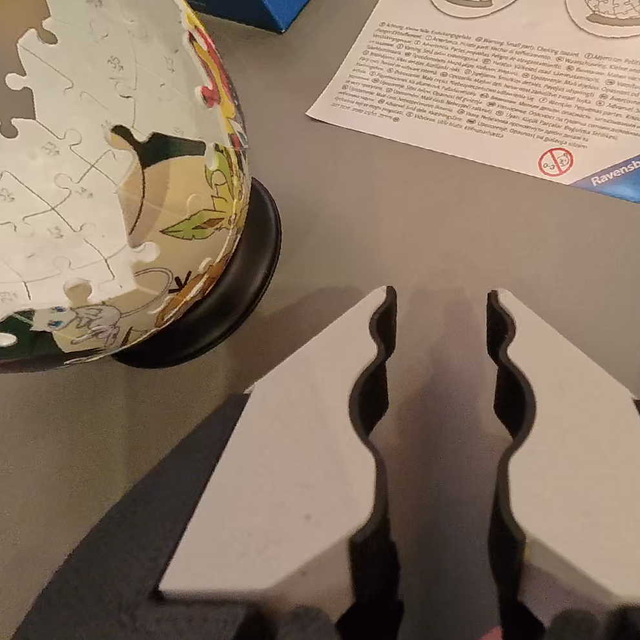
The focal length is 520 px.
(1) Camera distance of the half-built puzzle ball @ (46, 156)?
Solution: about 23.7 centimetres
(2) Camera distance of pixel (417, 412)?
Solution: about 16.0 centimetres
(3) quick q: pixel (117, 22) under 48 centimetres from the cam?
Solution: yes
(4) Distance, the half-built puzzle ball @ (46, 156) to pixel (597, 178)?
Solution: about 20.9 centimetres
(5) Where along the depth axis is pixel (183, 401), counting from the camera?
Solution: about 20.6 centimetres
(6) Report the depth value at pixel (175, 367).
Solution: about 21.4 centimetres
